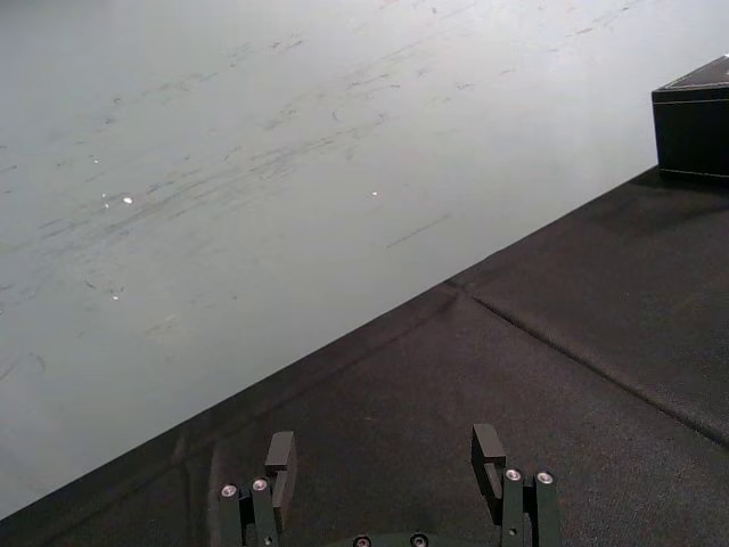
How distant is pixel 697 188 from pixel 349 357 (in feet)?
1.42

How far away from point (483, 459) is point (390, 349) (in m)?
0.33

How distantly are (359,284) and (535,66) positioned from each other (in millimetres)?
413

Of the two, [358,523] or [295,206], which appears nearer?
[358,523]

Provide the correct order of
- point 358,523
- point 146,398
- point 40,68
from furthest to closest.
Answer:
point 146,398 → point 40,68 → point 358,523

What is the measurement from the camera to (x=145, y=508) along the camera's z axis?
0.42 meters

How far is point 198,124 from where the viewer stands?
0.57 meters

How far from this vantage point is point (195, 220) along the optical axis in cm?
59.4

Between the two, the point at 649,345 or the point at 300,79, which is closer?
the point at 649,345

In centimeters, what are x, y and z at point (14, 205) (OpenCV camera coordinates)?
(-44.0, -8.5, 55.6)

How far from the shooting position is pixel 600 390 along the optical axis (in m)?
0.32

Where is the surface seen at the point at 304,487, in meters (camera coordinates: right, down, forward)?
(-0.051, 0.170, 0.358)

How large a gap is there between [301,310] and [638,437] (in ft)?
1.56

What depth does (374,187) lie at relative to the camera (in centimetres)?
64.4

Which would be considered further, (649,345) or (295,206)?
(295,206)

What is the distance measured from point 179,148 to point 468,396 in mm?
459

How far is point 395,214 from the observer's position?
662 mm

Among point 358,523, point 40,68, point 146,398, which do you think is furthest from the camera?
point 146,398

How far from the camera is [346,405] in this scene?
0.43 meters

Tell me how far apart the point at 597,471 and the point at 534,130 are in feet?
1.82

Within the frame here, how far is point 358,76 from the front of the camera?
59.8 cm

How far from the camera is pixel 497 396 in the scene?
0.36 m

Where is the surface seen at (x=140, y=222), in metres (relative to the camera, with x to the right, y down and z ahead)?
(-0.295, -0.066, 0.582)
